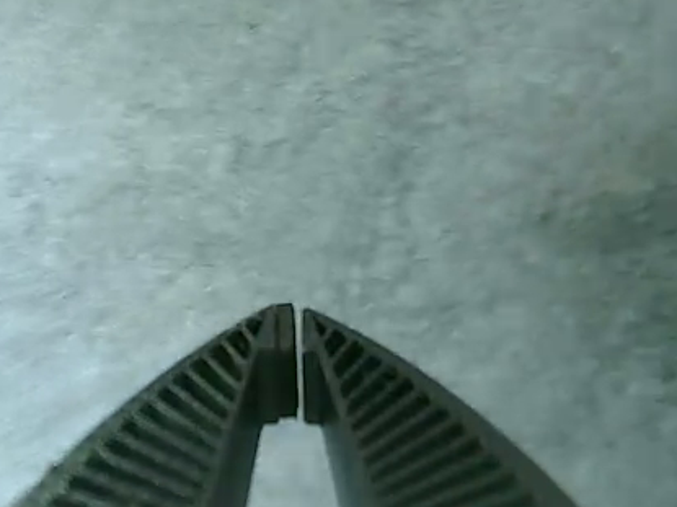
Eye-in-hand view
The estimated depth of pixel [358, 62] from the camera is 32.9 centimetres.
The straight-line distance between pixel [204, 126] and pixel [380, 480] is 26.9 centimetres.
The depth of pixel [380, 480] is 9.3 centimetres.
From where the picture was taken, pixel [204, 126] is about 33.8 centimetres away.
The photo places pixel [361, 294] at a depth of 31.0 centimetres.
Pixel [500, 383] is at a depth of 29.3 centimetres.
